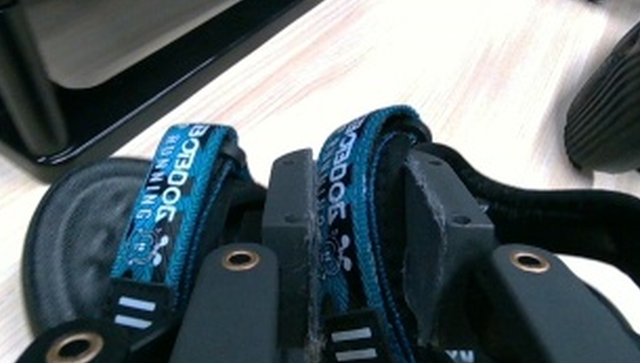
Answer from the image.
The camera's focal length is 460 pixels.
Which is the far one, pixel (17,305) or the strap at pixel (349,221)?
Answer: pixel (17,305)
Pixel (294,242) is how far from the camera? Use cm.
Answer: 7.8 centimeters
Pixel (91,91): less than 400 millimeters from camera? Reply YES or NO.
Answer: YES
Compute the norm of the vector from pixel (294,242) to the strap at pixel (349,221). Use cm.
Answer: 2.0 centimeters
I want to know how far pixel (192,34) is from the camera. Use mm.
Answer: 251 millimeters
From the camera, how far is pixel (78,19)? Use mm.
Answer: 265 millimeters
